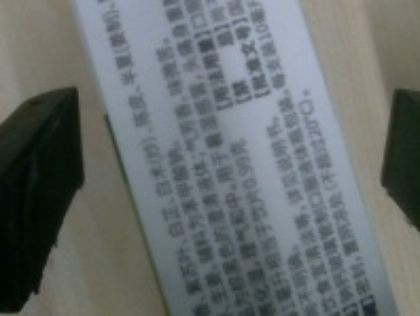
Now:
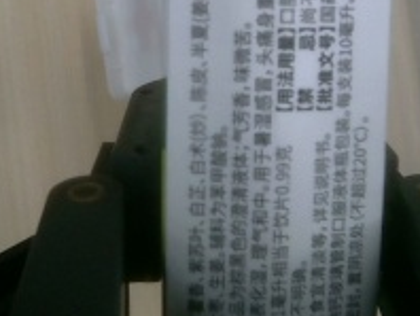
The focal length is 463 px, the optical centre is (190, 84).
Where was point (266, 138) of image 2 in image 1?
moved
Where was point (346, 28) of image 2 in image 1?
moved
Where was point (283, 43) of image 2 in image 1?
moved
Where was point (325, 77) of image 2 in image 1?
moved
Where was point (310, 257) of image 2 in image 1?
moved
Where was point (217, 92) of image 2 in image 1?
moved
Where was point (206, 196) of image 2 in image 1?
moved
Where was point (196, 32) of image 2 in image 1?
moved
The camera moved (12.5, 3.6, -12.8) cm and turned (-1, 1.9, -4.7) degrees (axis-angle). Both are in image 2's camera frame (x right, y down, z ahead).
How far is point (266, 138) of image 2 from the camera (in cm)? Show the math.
Match in image 1: it moved, so can't triangulate
Estimated depth ~ 6.5 cm
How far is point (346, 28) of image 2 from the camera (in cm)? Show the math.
Match in image 1: it moved, so can't triangulate
Estimated depth ~ 6.4 cm
